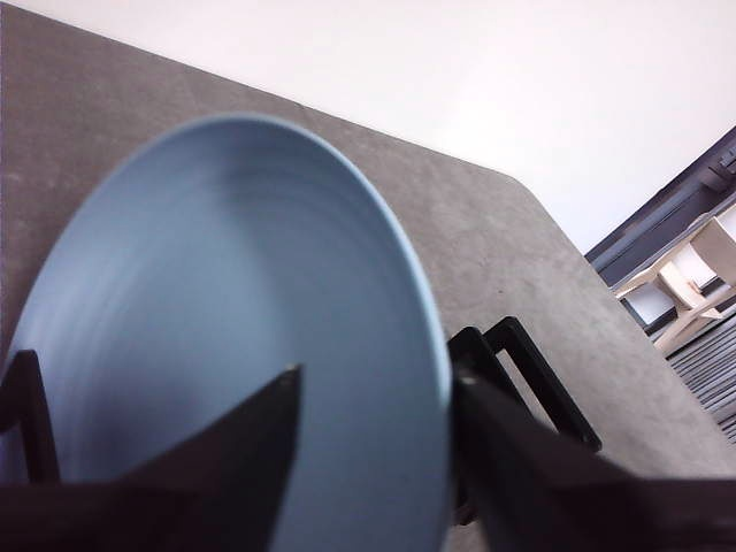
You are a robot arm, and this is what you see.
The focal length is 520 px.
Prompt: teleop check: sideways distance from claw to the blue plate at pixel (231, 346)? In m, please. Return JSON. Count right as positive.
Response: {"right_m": -0.056}

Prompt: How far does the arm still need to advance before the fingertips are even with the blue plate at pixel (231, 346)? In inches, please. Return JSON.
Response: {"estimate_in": 2.5}

